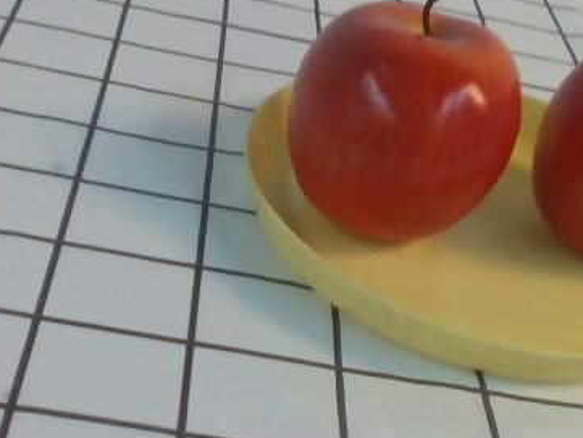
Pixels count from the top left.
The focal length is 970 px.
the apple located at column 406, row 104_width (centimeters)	7.7
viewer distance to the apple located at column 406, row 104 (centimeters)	30.8
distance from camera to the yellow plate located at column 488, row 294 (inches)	13.9
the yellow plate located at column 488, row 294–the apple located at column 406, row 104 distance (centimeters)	8.1
